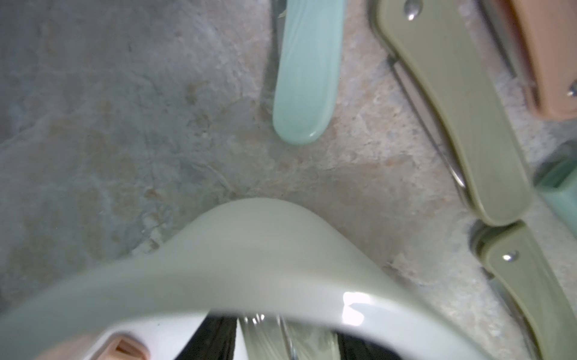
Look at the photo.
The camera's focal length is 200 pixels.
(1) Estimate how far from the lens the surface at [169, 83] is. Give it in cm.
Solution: 7.8 centimeters
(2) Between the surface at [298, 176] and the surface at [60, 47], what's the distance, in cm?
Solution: 9.9 centimeters
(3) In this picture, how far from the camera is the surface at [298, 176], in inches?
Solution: 3.4 inches
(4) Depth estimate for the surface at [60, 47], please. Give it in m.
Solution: 0.074 meters
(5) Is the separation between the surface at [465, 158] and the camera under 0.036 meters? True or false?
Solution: false
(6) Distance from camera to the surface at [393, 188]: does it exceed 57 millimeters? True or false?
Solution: true
